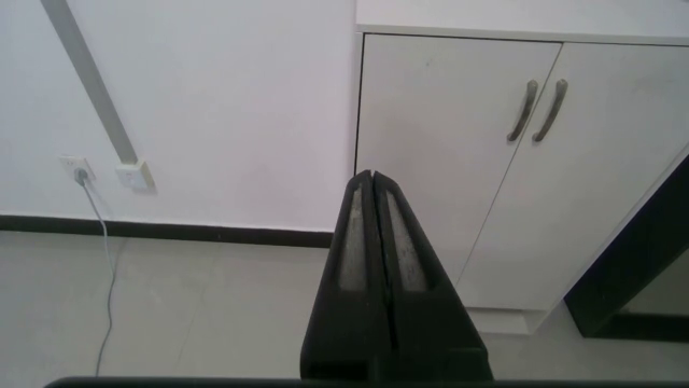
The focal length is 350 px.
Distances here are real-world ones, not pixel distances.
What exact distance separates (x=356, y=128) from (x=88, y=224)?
1.00 meters

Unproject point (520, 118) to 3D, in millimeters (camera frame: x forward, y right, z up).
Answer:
(480, 244, 111)

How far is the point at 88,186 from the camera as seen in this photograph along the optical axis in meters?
0.98

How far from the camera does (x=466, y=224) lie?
0.65 metres

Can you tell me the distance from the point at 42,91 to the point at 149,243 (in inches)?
19.42

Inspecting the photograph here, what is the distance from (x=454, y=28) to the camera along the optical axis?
40.6 cm

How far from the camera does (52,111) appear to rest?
826mm

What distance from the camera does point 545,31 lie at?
0.41 meters

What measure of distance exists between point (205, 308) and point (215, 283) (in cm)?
7.6

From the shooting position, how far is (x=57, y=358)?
873mm

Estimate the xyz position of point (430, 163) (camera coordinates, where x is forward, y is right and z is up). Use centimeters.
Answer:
(54.6, 13.6, 5.6)

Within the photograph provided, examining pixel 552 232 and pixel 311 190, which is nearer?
pixel 552 232

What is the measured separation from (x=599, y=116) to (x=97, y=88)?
93.5 cm

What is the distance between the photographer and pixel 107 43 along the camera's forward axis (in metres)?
0.71

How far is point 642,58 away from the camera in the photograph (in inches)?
16.83

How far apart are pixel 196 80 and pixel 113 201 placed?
504 millimetres

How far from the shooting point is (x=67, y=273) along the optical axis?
40.50 inches

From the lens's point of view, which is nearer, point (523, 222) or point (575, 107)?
point (575, 107)

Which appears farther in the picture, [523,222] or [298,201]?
[298,201]

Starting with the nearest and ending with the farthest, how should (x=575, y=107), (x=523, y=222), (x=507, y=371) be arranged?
(x=575, y=107), (x=523, y=222), (x=507, y=371)

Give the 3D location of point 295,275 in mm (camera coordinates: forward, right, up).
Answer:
(1038, -135, -222)

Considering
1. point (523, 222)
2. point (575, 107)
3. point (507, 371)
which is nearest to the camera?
point (575, 107)

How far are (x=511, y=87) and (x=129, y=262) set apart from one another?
1090 mm
